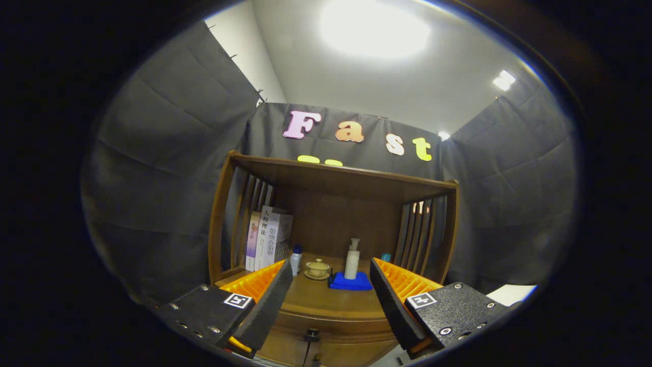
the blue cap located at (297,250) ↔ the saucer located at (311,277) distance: 120 millimeters
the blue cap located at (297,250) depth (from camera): 512 millimeters
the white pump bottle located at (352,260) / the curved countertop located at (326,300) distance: 207 millimeters
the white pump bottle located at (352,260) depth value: 532 millimeters
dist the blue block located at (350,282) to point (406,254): 221 millimeters
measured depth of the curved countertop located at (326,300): 355 millimeters
